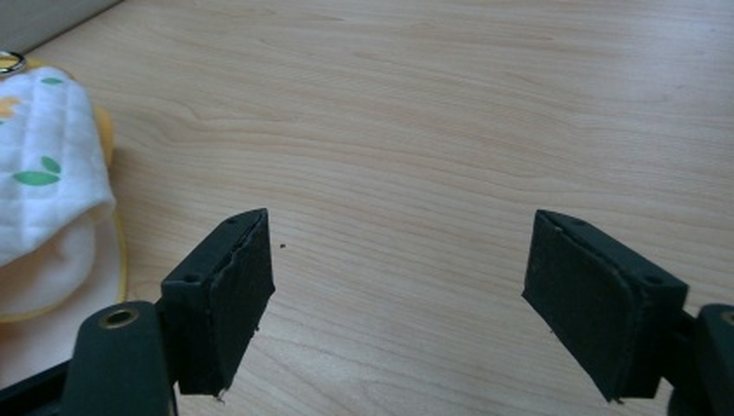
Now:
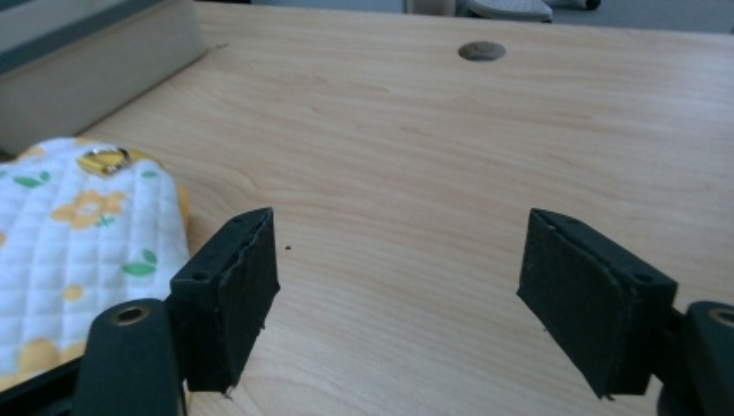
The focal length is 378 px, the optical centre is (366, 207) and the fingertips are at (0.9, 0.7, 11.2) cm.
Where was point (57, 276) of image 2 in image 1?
out of view
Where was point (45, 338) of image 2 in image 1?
out of view
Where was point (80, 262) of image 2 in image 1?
out of view
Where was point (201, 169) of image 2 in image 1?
[133, 101]
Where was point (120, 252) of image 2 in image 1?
[10, 159]
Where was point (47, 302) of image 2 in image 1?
out of view
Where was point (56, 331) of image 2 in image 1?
out of view
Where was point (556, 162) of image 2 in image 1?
[516, 79]
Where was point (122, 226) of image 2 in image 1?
[13, 131]
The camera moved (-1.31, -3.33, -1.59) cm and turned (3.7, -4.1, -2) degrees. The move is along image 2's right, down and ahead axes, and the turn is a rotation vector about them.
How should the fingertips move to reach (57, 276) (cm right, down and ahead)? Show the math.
In image 1: out of view, so can't triangulate
Depth: about 15.4 cm
Right of the camera = (x - centre x) * depth / focal length = (57 - 366) * 15.4 / 378 = -12.6 cm
Down from the camera = (y - centre y) * depth / focal length = (276 - 207) * 15.4 / 378 = 2.8 cm
From the fingertips = (right, down, depth) - fingertips = (-12.6, 2.8, 15.4) - (0.9, 0.7, 11.2) = (-13.5, 2.1, 4.2) cm
Is that point where the fingertips would close? no
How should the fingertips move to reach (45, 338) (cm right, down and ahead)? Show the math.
In image 1: out of view, so can't triangulate
Depth: about 14.0 cm
Right of the camera = (x - centre x) * depth / focal length = (45 - 366) * 14.0 / 378 = -11.9 cm
Down from the camera = (y - centre y) * depth / focal length = (338 - 207) * 14.0 / 378 = 4.9 cm
From the fingertips = (right, down, depth) - fingertips = (-11.9, 4.9, 14.0) - (0.9, 0.7, 11.2) = (-12.8, 4.2, 2.8) cm
Is that point where the fingertips would close? no
